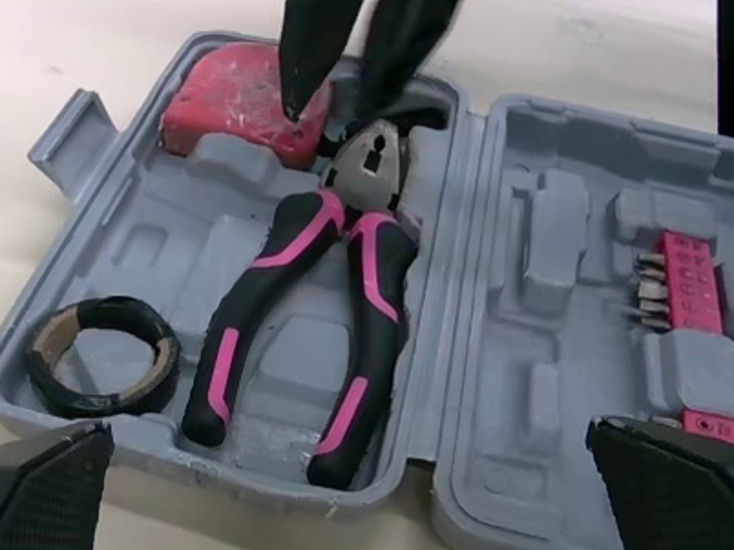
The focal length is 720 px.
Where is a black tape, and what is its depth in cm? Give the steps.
Location: (130, 317)
Endpoints: (26, 364), (179, 350)
Span in the image = sqrt((179 - 26)^2 + (364 - 350)^2) = 154 px
True span ≈ 4.3 cm
Depth = focal length * true span / span in the image = 720 * 4.3 / 154 = 20.1 cm
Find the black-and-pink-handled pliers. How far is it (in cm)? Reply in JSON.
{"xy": [358, 198], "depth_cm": 25.2}
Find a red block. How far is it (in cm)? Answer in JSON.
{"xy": [229, 94], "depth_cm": 27.2}
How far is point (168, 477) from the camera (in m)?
0.192
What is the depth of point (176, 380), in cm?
20.9
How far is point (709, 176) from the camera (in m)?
0.276
